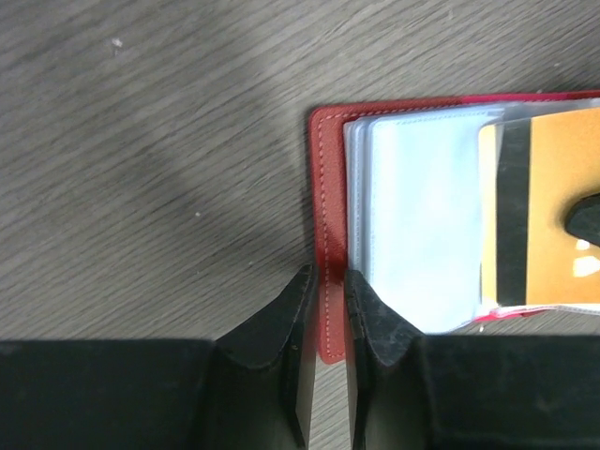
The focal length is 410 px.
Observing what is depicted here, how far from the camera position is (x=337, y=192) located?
140 millimetres

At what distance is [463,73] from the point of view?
140 millimetres

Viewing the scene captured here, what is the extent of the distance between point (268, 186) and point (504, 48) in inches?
3.91

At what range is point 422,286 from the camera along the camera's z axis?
0.157 metres

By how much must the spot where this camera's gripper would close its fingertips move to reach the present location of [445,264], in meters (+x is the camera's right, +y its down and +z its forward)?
(0.048, -0.003, 0.008)

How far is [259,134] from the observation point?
131 millimetres

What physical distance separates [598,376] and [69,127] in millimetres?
129

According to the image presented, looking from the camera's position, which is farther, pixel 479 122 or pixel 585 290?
pixel 585 290

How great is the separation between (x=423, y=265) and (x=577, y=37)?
10.7 cm

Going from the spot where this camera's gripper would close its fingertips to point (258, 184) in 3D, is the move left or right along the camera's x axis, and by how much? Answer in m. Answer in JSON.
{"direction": "left", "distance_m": 0.024}

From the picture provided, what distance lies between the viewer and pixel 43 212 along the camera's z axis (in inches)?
4.88

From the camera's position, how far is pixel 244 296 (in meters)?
0.152

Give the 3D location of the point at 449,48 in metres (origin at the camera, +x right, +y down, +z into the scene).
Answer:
(0.052, -0.061, 0.136)

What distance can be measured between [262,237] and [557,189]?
0.369ft

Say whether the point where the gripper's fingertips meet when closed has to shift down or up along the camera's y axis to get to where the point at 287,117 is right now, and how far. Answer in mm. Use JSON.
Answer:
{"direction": "up", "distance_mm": 53}

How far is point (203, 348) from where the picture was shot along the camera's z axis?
36 millimetres

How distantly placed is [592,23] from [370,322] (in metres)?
0.150

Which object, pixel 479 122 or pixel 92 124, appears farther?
pixel 479 122

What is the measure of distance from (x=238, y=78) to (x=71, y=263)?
0.253 ft

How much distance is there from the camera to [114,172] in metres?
0.125

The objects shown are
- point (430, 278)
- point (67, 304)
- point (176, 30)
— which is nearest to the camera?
point (176, 30)

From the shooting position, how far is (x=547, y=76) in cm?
14.9

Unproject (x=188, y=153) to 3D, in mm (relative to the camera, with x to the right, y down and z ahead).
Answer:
(-34, -22, 128)

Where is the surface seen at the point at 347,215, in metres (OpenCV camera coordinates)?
(0.017, -0.004, 0.145)

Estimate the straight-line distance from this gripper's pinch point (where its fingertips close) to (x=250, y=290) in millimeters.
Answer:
29

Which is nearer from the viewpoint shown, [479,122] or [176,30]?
[176,30]

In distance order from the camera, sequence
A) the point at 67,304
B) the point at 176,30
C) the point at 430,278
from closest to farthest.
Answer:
the point at 176,30, the point at 67,304, the point at 430,278
